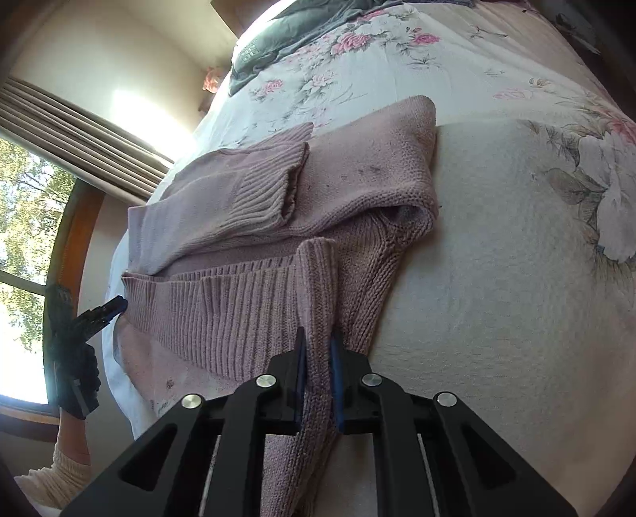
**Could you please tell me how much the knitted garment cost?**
Sorry, the photo can't show that.

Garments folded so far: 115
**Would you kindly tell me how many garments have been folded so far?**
So far, 115 garments have been folded.

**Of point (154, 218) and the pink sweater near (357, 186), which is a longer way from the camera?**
Point (154, 218) lies farther out.

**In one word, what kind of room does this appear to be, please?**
Bedroom

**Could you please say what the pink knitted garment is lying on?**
It is lying on a light-coloured cover with a floral pattern.

